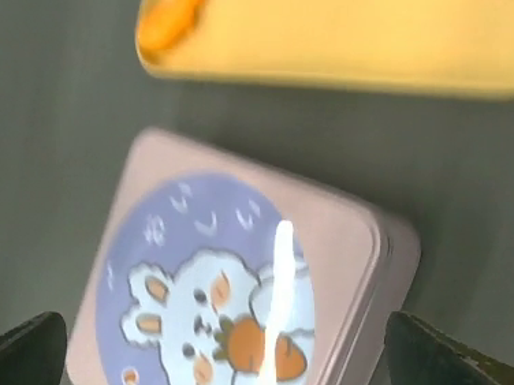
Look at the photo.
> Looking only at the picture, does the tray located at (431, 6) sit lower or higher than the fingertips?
Higher.
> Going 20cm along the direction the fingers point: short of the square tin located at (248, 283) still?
Nope.
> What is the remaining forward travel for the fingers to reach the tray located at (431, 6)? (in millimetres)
208
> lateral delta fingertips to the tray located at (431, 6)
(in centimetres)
right 11.0
